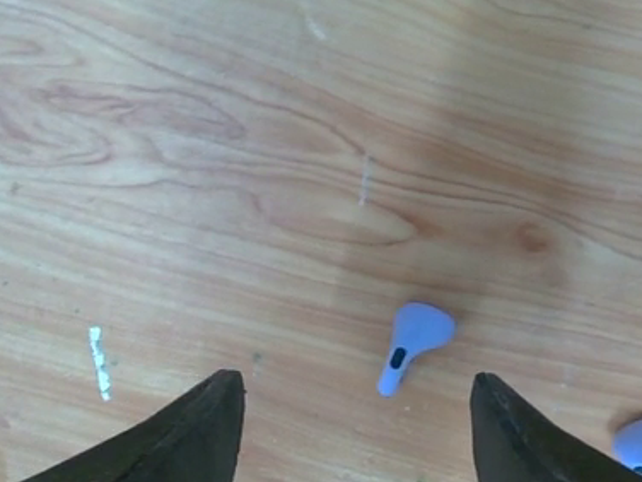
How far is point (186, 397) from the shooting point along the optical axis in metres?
0.127

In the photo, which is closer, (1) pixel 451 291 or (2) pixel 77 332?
(1) pixel 451 291

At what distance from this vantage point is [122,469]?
91 mm

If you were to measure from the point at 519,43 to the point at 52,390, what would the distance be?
0.175 metres

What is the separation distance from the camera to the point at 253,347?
0.199 metres

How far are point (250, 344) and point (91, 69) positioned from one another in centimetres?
8.5

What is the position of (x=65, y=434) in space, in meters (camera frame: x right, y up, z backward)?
(-0.085, -0.065, -0.224)

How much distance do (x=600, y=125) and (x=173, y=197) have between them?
113 millimetres

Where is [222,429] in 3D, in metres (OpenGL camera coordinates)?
(-0.019, -0.037, -0.130)

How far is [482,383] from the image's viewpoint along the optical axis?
0.439ft

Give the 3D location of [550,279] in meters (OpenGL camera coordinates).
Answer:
(0.062, -0.010, -0.175)

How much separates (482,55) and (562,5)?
0.069 feet

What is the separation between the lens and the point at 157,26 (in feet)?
0.567

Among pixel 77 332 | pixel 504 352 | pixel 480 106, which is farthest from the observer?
pixel 77 332

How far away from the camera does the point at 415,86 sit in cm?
16.6

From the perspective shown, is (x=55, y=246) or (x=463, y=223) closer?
(x=463, y=223)

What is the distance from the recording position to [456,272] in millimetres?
180

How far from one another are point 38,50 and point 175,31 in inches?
1.46

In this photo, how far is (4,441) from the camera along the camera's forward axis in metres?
0.230

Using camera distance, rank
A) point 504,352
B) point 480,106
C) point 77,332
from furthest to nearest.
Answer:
point 77,332, point 504,352, point 480,106

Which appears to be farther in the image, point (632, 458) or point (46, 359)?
point (46, 359)

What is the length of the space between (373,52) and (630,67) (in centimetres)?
6.1

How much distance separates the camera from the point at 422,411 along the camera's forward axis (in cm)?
19.6
